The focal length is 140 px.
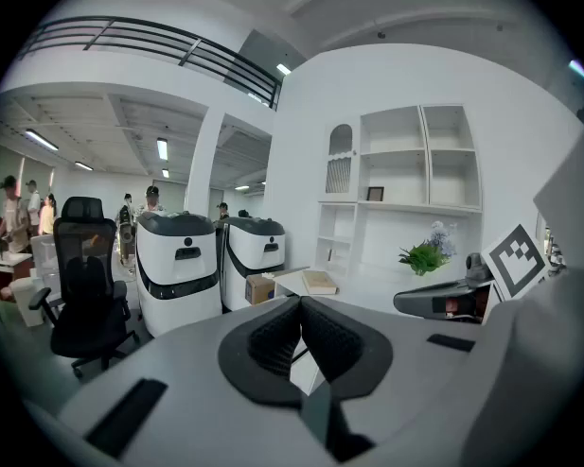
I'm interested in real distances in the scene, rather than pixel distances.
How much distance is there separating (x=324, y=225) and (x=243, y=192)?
522.9 cm

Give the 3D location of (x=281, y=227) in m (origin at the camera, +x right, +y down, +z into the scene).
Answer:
(-0.103, -0.061, 1.400)

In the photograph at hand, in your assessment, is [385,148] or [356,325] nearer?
[356,325]

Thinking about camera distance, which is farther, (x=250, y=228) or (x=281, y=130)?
(x=281, y=130)

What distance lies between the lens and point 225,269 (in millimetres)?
1178

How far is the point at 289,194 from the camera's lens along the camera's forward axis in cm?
163.5

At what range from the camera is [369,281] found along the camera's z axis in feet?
2.802

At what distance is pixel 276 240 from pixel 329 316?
4.082 feet

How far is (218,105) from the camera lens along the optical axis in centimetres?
124.8

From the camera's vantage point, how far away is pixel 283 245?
140.8 centimetres

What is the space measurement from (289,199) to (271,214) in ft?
1.205

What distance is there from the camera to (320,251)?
42.70 inches

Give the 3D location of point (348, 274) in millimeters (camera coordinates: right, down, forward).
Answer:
(374, 275, 888)

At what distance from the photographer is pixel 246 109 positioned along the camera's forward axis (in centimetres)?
152.5

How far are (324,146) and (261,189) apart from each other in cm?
440.9

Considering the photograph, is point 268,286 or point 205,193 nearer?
point 268,286

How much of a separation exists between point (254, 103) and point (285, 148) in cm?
88.9

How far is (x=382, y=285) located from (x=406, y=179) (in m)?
0.738

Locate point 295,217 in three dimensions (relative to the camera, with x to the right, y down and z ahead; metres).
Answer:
(0.041, -0.172, 1.554)

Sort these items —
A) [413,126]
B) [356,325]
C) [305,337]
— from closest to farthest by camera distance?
[356,325], [305,337], [413,126]

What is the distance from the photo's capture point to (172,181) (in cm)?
399.1

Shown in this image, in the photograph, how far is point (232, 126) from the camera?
1.676m

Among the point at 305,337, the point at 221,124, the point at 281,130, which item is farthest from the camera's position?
the point at 281,130
